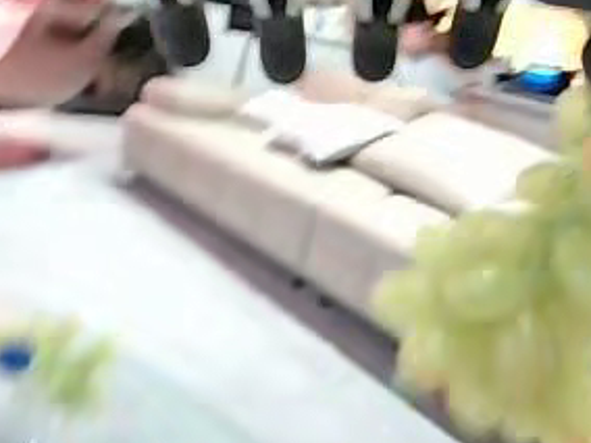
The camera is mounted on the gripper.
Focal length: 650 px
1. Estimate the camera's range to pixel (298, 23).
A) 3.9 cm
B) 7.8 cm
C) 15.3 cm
C
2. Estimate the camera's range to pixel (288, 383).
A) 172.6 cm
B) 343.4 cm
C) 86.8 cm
A
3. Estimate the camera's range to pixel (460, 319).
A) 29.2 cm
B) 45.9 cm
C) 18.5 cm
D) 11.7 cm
C
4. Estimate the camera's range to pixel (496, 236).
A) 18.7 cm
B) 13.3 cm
A
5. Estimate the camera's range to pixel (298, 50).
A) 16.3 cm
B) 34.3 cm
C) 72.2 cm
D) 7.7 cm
A
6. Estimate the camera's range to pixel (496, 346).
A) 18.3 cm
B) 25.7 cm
A
